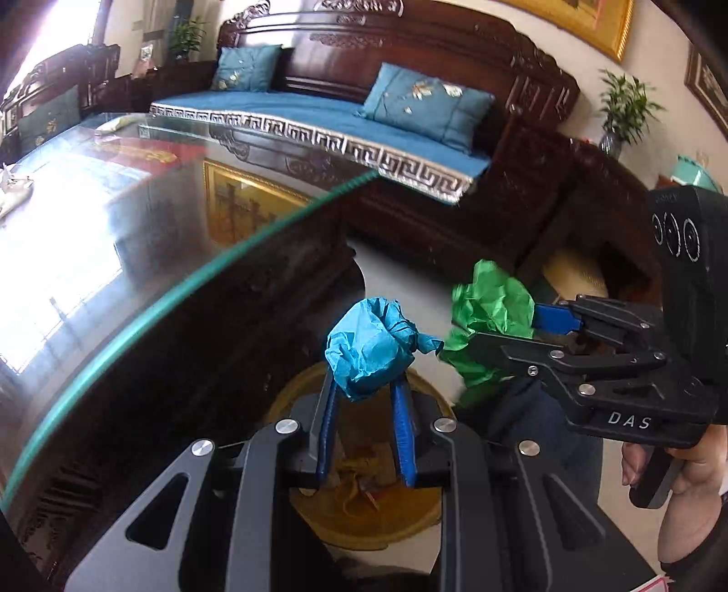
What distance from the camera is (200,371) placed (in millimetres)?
218

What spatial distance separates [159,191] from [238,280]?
0.493ft

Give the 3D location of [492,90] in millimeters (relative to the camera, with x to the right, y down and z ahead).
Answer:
(526, -886, 821)

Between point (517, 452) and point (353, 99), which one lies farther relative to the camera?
point (353, 99)

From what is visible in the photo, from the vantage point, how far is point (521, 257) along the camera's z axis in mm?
781

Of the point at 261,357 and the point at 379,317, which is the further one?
the point at 261,357

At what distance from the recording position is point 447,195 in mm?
660

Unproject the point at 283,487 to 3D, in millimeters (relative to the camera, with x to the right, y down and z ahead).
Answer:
(-21, 46, 57)

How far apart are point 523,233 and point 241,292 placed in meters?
0.700

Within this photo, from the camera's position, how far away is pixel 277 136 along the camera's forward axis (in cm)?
35.7

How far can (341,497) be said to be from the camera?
0.461 meters

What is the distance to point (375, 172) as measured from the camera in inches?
12.73

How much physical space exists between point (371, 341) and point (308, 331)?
29.1 centimetres

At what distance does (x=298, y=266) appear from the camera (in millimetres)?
317

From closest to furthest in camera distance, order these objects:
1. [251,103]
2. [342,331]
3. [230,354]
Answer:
[342,331] < [230,354] < [251,103]

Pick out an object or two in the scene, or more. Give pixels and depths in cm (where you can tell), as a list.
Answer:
- glass-topped dark wood table [137, 228]
- crumpled green paper ball [492, 310]: 15.0 cm
- round yellow bin [346, 533]: 26.8 cm
- crumpled blue paper ball [371, 349]: 10.3 cm

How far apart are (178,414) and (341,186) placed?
0.915ft

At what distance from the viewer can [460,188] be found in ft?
2.101
